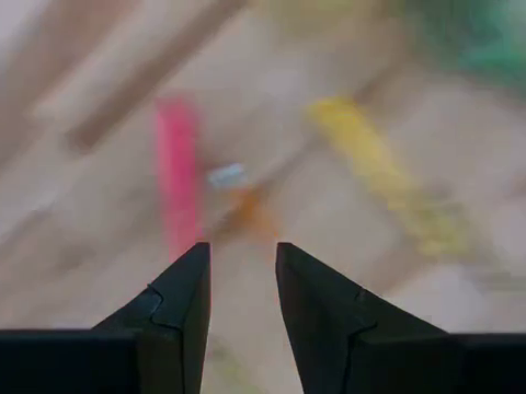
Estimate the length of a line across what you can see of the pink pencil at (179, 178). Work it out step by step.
Real span: about 2.5 cm
Endpoints: (158, 179), (196, 178)
Apparent span = sqrt((196 - 158)^2 + (179 - 178)^2) = 38 px
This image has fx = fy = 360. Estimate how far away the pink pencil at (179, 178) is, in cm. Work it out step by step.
Depth = focal length * real span / apparent span = 360 * 2.5 / 38 = 23.7 cm
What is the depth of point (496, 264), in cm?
24.7
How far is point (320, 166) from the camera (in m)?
0.236
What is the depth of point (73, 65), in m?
0.222
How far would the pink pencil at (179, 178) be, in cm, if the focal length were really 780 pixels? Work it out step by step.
Depth = focal length * real span / apparent span = 780 * 2.5 / 38 = 51.3 cm
